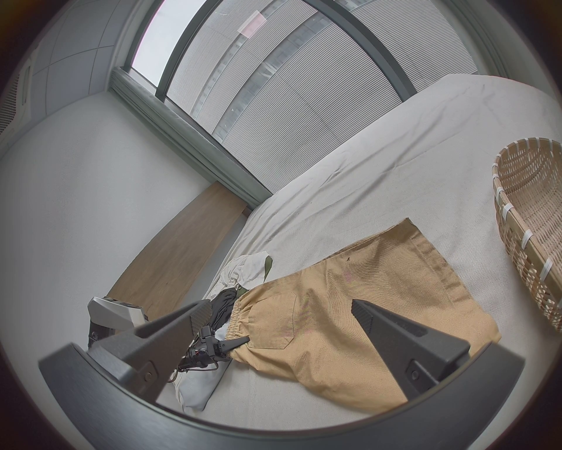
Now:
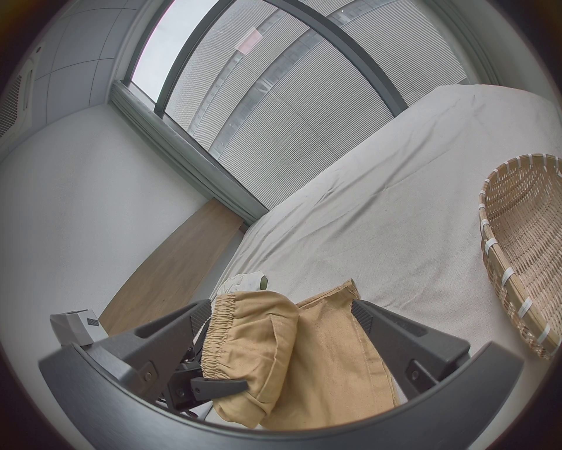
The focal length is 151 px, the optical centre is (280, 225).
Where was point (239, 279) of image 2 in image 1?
[243, 259]
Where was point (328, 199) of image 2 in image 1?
[335, 180]
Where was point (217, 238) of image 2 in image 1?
[221, 221]
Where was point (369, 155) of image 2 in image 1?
[377, 137]
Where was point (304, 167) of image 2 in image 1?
[309, 150]
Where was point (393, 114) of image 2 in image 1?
[402, 99]
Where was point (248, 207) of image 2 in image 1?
[252, 191]
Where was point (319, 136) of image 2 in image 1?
[325, 119]
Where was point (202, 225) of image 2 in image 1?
[206, 208]
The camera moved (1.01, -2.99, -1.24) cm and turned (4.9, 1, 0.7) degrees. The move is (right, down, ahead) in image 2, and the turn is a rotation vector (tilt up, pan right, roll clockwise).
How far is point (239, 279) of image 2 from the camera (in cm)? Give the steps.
In image 1: (243, 259)
Lens distortion: small
With the camera's turn undone = (243, 259) rotated by (-4.9, -1, -0.7) degrees = (240, 274)
Disparity in y = 274 - 279 = -5 px, too small to triangulate
Depth ≈ 61.2 cm
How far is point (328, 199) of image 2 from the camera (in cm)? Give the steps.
In image 1: (335, 180)
Lens distortion: small
With the camera's turn undone = (335, 180) rotated by (-4.9, -1, -0.7) degrees = (330, 193)
Disparity in y = 193 - 199 = -6 px, too small to triangulate
Depth ≈ 61.0 cm
